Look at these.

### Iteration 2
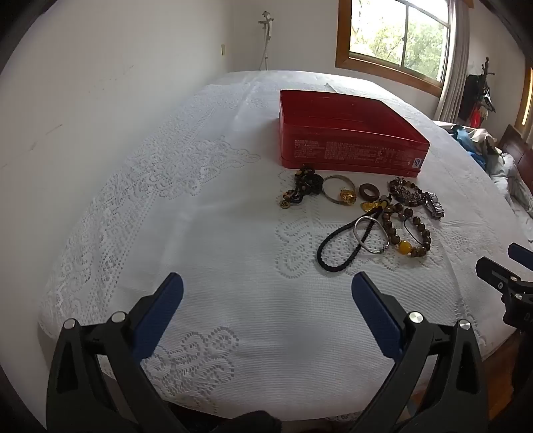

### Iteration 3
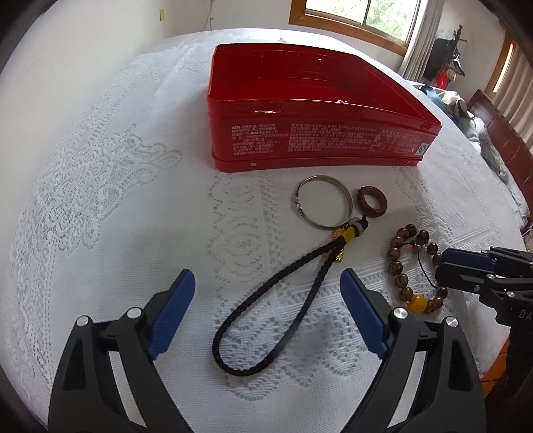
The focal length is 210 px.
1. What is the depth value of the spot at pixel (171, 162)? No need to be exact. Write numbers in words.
Eighteen centimetres.
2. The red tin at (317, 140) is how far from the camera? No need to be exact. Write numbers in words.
Sixteen centimetres.
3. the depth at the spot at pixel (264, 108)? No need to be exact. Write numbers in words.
Twelve centimetres.
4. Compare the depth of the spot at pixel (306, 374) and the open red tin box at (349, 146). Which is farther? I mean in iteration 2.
The open red tin box at (349, 146).
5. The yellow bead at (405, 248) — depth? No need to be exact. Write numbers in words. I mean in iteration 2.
Nineteen centimetres.
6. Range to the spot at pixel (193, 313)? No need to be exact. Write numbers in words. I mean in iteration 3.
Eleven centimetres.
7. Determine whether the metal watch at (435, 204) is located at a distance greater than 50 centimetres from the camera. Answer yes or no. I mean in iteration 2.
No.
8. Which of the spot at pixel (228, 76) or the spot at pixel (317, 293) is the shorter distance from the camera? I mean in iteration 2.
The spot at pixel (317, 293).
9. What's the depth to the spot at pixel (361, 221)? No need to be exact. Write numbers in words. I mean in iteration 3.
Fourteen centimetres.
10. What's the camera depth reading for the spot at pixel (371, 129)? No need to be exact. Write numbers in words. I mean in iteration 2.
Forty-one centimetres.
